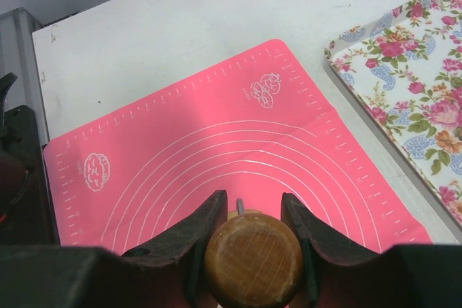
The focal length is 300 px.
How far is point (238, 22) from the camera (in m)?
0.38
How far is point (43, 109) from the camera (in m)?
0.36
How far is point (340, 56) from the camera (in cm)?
33.4
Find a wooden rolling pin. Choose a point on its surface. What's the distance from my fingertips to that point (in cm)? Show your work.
Where the fingertips would meet: at (254, 199), depth ≈ 14.9 cm
Wooden rolling pin: at (253, 256), depth ≈ 8.3 cm
Forward = object depth - fingertip depth = 8.3 - 14.9 = -6.6 cm
Right of the fingertips ≈ 0.1 cm
Down from the fingertips ≈ 0.8 cm
Distance = sqrt(forward^2 + right^2 + down^2) = sqrt((-6.6)^2 + 0.1^2 + 0.8^2) = 6.6 cm
